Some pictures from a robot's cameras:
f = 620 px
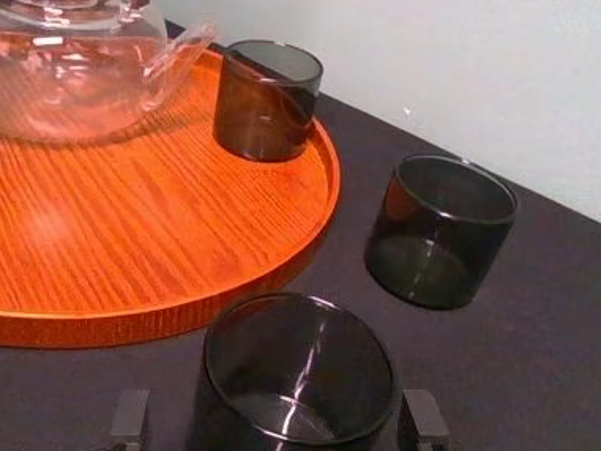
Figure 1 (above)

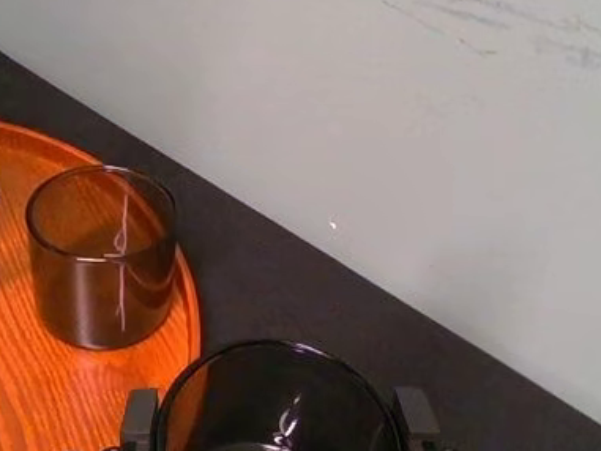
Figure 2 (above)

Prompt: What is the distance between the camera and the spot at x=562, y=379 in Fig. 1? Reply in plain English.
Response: Approximately 0.312 m.

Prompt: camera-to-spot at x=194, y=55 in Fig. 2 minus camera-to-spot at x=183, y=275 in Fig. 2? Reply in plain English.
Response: Roughly 0.068 m farther from the camera.

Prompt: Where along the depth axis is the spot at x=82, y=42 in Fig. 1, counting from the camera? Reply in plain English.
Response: I'd say 0.348 m.

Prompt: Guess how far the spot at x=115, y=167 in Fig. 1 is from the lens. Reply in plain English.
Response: The depth is 0.370 m.

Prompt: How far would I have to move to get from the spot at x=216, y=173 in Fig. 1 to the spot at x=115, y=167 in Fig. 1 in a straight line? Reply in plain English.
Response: Just about 0.063 m.

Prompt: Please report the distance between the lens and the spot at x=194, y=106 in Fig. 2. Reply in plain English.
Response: The camera is 0.399 m from the spot at x=194, y=106 in Fig. 2.

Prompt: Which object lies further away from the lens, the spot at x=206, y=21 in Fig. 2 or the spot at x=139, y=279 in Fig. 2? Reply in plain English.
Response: the spot at x=206, y=21 in Fig. 2

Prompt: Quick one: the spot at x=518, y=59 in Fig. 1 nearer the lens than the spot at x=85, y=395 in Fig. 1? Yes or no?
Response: No

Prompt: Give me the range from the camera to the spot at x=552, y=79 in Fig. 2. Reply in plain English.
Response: The camera is 0.268 m from the spot at x=552, y=79 in Fig. 2.

